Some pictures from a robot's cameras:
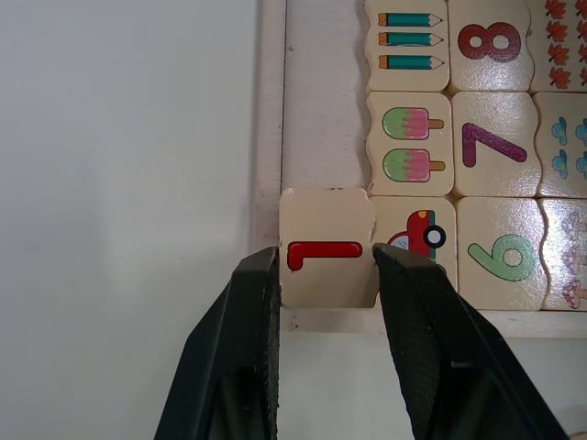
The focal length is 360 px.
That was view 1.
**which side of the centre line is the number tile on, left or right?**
Right

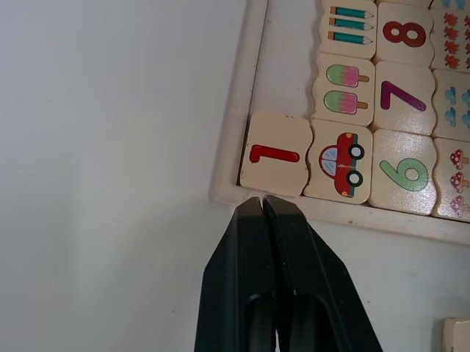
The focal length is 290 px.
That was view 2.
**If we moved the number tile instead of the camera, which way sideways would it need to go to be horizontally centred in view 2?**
Left

